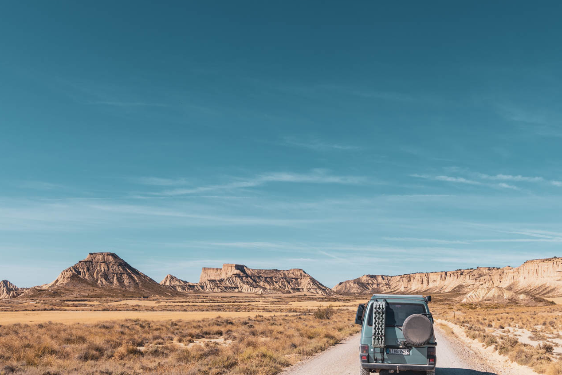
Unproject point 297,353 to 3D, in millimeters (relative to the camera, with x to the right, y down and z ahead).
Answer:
(873, 8003, 21041)

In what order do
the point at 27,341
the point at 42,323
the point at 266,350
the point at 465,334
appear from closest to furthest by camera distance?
the point at 266,350, the point at 27,341, the point at 465,334, the point at 42,323

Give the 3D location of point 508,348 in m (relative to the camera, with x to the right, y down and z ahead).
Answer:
(11.46, 8.14, 21.04)

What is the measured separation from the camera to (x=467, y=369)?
15882mm

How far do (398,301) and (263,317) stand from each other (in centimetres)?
4601

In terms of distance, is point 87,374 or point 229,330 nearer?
point 87,374

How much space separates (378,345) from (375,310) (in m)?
0.95

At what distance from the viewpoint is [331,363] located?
17883mm

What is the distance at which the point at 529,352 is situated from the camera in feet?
62.4

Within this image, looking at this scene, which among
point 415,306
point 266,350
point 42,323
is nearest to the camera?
point 415,306

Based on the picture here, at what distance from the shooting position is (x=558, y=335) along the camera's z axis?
104ft

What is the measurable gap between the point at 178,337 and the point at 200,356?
1104 centimetres

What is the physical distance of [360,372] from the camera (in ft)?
43.9

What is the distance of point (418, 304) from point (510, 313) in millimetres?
61029

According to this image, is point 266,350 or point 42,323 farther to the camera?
point 42,323

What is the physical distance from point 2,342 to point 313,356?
54.9 ft

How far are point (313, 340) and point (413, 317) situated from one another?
1591 centimetres

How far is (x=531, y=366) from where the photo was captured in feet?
53.9

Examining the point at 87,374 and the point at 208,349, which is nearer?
the point at 87,374

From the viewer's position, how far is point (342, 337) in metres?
31.6

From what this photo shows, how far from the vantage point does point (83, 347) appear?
22859 mm

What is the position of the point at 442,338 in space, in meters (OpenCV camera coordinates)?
(11.46, 10.68, 29.79)

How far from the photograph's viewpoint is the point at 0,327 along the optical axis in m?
37.1
